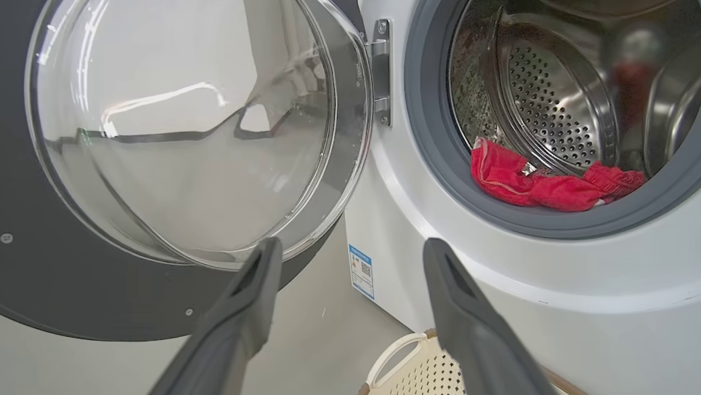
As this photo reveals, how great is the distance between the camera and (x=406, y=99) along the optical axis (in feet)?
1.602

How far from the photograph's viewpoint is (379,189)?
57.2 cm

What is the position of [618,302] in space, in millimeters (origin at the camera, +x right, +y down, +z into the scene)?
(271, 106, 354)

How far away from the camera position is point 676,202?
30.2cm

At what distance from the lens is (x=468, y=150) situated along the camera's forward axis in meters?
0.522

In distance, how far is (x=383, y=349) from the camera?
0.646m

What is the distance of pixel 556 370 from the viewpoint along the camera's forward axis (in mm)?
427

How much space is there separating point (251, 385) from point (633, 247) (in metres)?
0.581

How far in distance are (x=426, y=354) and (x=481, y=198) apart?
0.234 metres

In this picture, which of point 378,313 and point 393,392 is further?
point 378,313

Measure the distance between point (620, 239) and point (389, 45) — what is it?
1.134 ft

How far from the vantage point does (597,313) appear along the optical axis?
366 mm

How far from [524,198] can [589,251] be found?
101mm

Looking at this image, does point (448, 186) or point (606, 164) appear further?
point (606, 164)

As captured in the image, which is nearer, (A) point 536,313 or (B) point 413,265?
(A) point 536,313

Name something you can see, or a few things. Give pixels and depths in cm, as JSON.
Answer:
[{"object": "blue label sticker", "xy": [360, 270], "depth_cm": 71.5}, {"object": "clothes", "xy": [545, 183], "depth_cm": 42.8}]

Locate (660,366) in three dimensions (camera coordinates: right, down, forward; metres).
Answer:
(0.302, 0.165, 0.333)

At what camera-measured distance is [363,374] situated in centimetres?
60.5
